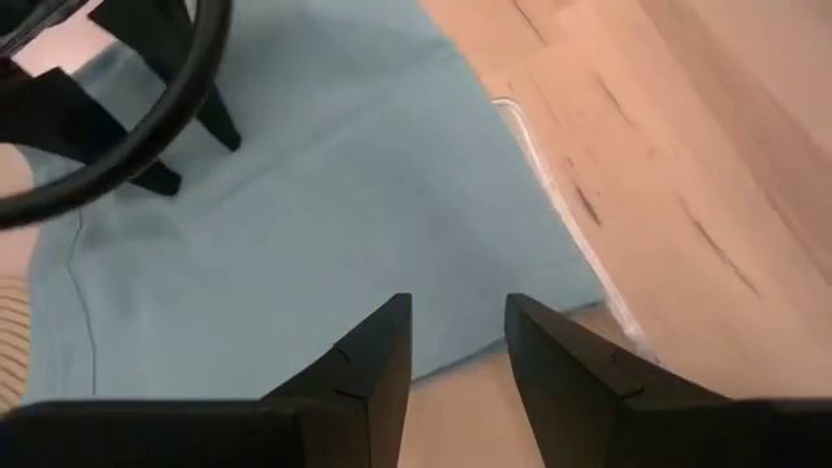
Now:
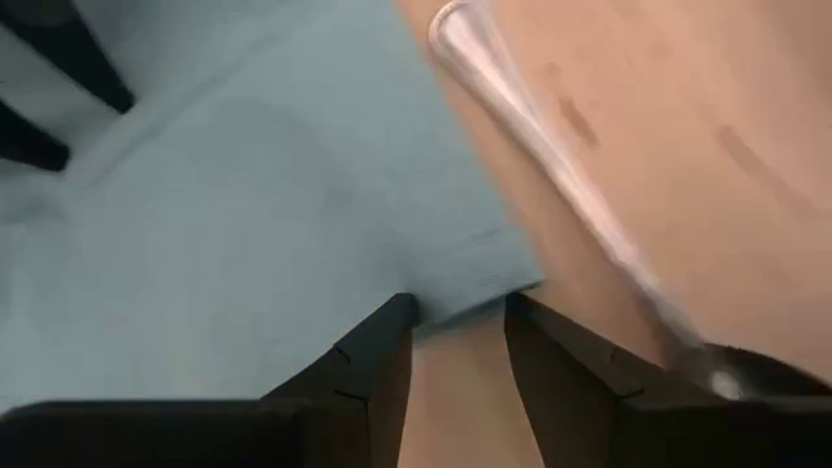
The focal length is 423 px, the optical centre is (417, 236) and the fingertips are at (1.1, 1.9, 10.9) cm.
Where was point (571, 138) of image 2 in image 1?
[582, 217]
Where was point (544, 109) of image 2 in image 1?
[562, 191]
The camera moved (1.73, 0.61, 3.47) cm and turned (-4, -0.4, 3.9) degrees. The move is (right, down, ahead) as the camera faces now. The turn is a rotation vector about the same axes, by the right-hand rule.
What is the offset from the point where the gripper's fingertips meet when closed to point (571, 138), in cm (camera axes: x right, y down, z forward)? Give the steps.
Same point in image 1: (582, 217)
Lens distortion: small
Corrected for the turn = (582, 217) rotated by (4, 0.4, -3.9) degrees = (584, 176)
Parallax in y = 176 - 138 = 38 px
Pixels from centre = 176 - 236 = -60 px
Depth = (focal length * move down - pixels from centre * move ahead) / parallax = (423 * 0.61 - (-60) * 3.47) / 38 = (258.03 - (-208.2)) / 38 = 466.23 / 38 = 12.3 cm
Right of the camera = (x - centre x) * depth / focal length = (571 - 417) * 12.3 / 423 = 4.5 cm
Down from the camera = (y - centre y) * depth / focal length = (138 - 236) * 12.3 / 423 = -2.8 cm
Offset = (right, down, depth) - fingertips = (4.5, -2.8, 12.3) - (1.1, 1.9, 10.9) = (3.4, -4.7, 1.4) cm
If I closed now, would that point be between the fingertips? no
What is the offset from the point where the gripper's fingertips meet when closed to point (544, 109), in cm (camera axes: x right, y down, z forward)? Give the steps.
Same point in image 1: (562, 191)
Lens distortion: small
Corrected for the turn = (562, 191) rotated by (4, 0.4, -3.9) degrees = (562, 151)
Parallax in y = 151 - 109 = 42 px
Pixels from centre = 151 - 236 = -85 px
Depth = (focal length * move down - pixels from centre * move ahead) / parallax = (423 * 0.61 - (-85) * 3.47) / 42 = (258.03 - (-294.95)) / 42 = 552.98 / 42 = 13.2 cm
Right of the camera = (x - centre x) * depth / focal length = (544 - 417) * 13.2 / 423 = 4.0 cm
Down from the camera = (y - centre y) * depth / focal length = (109 - 236) * 13.2 / 423 = -4.0 cm
Offset = (right, down, depth) - fingertips = (4.0, -4.0, 13.2) - (1.1, 1.9, 10.9) = (2.9, -5.9, 2.3) cm
If I closed now, would that point be between the fingertips? no
